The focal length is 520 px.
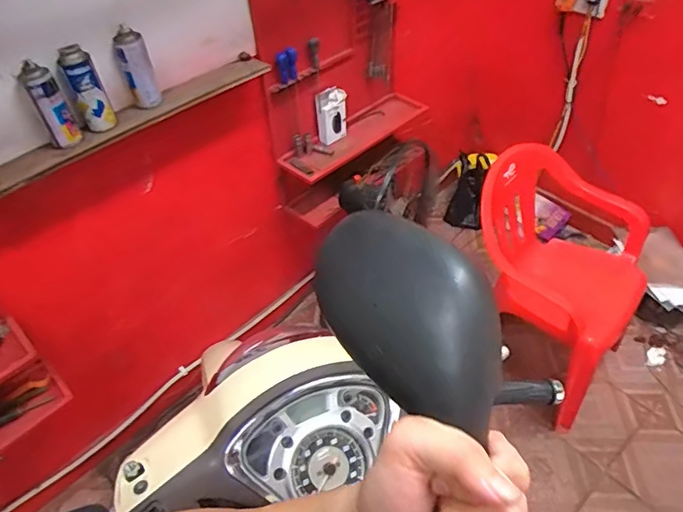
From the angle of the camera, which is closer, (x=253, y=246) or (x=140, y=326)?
(x=140, y=326)

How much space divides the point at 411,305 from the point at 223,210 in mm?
1356

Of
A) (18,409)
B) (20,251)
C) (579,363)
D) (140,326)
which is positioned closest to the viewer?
(20,251)

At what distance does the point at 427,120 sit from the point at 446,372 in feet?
6.663

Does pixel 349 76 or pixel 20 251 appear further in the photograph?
pixel 349 76

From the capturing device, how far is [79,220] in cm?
123.2

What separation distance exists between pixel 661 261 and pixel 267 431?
5.620 feet

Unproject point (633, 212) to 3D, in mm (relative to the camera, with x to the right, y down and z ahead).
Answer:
(850, -126, 1502)

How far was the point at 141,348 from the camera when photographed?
158.5cm

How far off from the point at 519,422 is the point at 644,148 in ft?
3.501

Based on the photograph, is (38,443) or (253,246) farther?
(253,246)

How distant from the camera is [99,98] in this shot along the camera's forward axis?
3.484 ft

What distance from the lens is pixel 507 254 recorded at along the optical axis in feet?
5.255

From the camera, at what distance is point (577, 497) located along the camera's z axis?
58.05 inches

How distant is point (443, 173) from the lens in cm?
232.4

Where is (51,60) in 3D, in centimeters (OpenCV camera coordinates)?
(-56.4, -38.0, 100.2)

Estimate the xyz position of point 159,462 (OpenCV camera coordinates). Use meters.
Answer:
(-0.185, 0.210, 0.524)

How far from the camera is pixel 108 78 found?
1091 millimetres

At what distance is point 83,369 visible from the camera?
4.631ft

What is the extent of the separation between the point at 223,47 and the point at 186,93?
14.2cm

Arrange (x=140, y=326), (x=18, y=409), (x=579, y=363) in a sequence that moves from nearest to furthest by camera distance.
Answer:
1. (x=18, y=409)
2. (x=579, y=363)
3. (x=140, y=326)

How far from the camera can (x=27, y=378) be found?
128.2 centimetres

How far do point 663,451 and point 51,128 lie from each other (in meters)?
1.858
